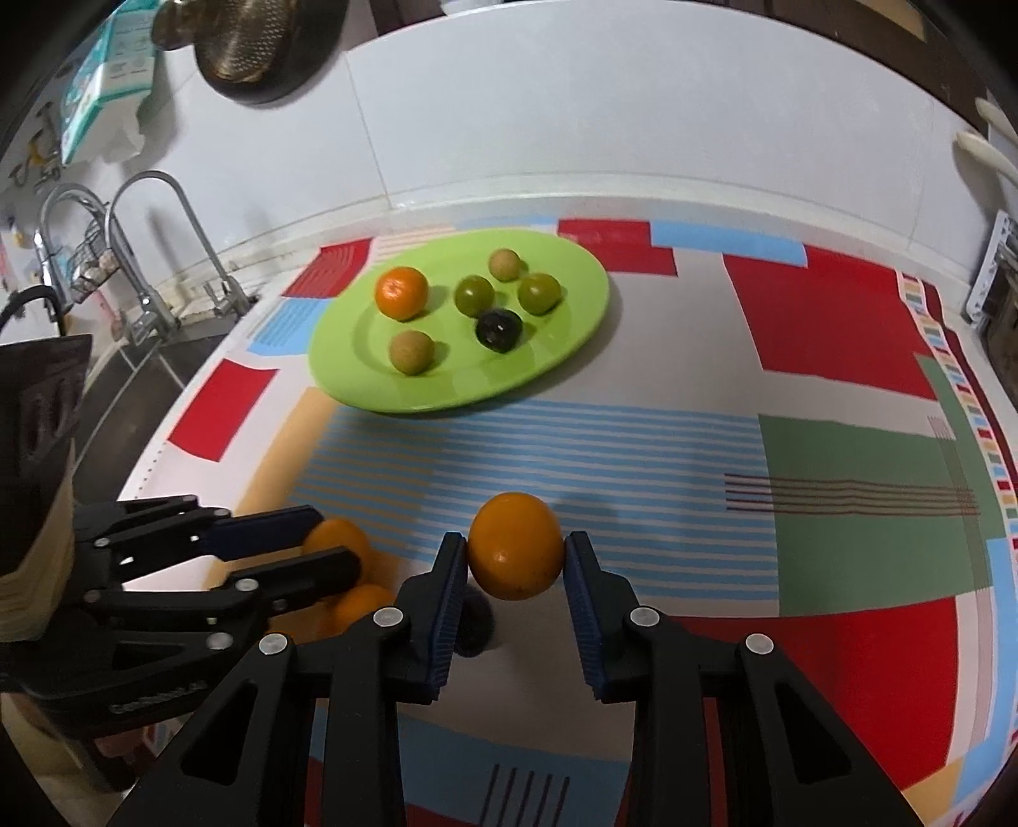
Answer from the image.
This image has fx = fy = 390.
The orange at <514, 544> width? No need to be exact. Use a full sentence.
Answer:
From the image, the width of the orange at <514, 544> is estimated at 3 cm.
If you measured straight from the dark fruit at <500, 328> to the lime-green plate at <348, 354> with a ruler, what would you get? No need to be exact. Use a full sentence.
Answer:
Measured in 3D, the distance from the dark fruit at <500, 328> to the lime-green plate at <348, 354> is 11 cm.
Which object lies further away from the lens, the lime-green plate or the orange at <514, 544>? Use a full sentence.
Answer:
Of the lime-green plate and the orange at <514, 544>, the more remote from the camera is the lime-green plate.
